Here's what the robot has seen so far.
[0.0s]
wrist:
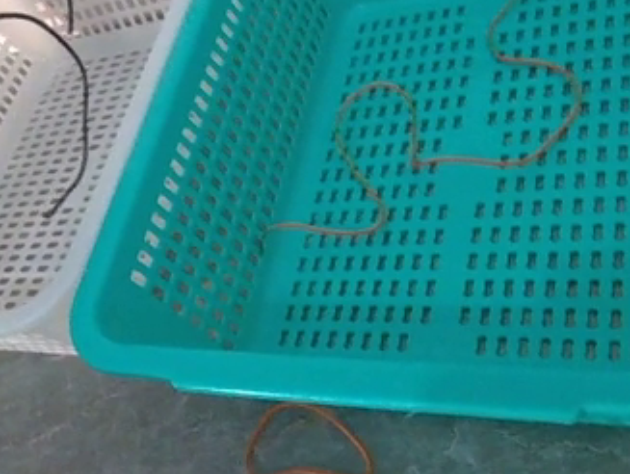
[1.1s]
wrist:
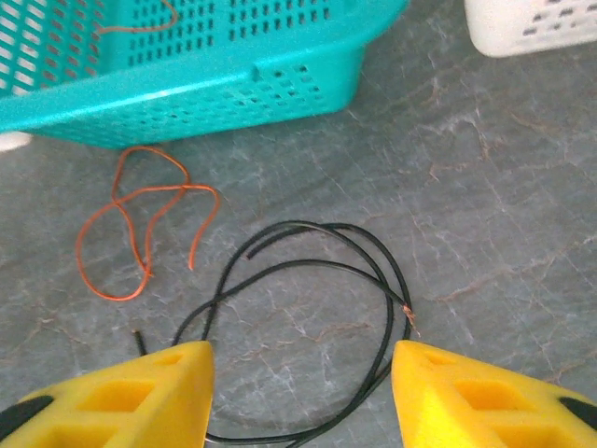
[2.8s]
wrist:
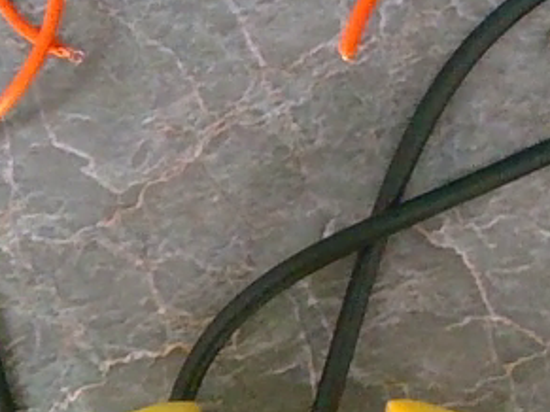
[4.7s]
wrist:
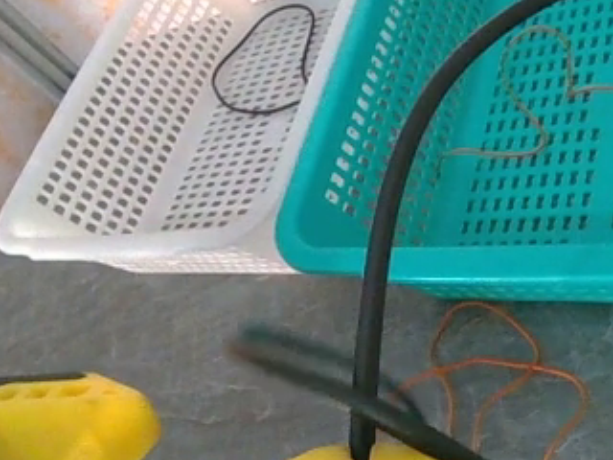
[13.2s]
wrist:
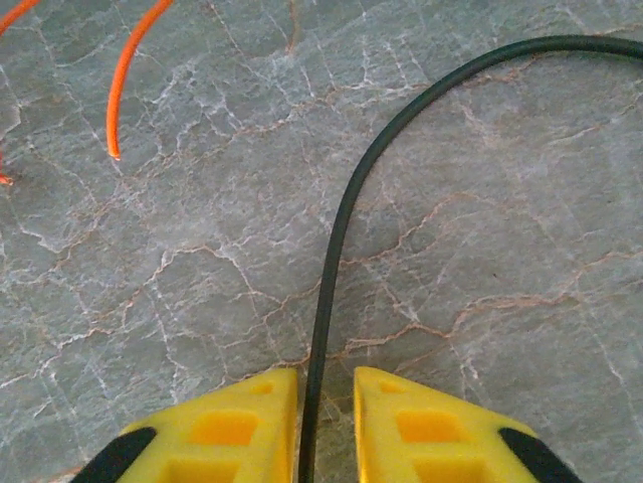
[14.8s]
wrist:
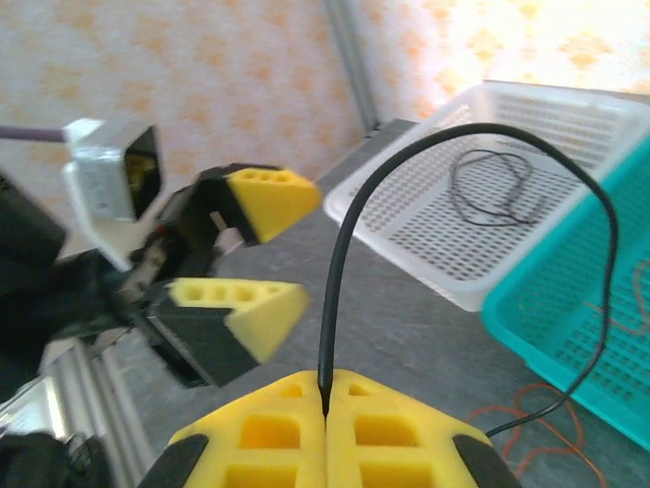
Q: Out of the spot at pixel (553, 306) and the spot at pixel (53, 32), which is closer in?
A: The spot at pixel (553, 306)
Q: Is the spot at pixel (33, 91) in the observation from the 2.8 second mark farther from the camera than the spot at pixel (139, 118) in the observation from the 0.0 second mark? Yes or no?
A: No
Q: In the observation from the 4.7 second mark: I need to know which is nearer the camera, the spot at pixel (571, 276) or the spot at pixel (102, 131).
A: The spot at pixel (571, 276)
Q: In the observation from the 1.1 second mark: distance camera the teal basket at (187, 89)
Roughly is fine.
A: 14 cm
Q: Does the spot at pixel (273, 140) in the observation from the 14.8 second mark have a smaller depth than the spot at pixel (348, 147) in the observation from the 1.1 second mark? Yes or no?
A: No
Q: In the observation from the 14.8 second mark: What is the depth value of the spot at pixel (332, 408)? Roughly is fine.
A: 7 cm
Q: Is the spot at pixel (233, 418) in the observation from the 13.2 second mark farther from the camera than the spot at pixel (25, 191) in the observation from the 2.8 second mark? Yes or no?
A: No
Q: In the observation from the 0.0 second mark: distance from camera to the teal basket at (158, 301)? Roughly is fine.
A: 34 cm
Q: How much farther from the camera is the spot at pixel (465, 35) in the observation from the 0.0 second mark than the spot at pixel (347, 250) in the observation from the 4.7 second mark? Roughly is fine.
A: 12 cm
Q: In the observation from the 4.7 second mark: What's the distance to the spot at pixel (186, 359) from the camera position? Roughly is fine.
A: 53 cm
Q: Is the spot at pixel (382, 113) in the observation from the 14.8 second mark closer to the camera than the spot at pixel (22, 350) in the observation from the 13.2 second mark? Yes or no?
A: No
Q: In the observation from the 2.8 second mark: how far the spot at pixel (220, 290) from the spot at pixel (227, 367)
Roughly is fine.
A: 1 cm
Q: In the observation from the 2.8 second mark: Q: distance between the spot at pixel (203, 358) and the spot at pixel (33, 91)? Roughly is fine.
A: 4 cm
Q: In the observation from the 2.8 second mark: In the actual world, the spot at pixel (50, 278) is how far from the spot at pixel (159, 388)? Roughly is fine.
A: 2 cm
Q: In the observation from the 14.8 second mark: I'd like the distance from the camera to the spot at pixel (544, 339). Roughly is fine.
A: 41 cm
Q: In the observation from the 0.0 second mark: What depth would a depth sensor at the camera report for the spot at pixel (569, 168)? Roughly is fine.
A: 39 cm
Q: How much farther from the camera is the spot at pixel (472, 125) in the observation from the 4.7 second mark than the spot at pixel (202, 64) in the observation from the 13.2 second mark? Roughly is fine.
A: 38 cm
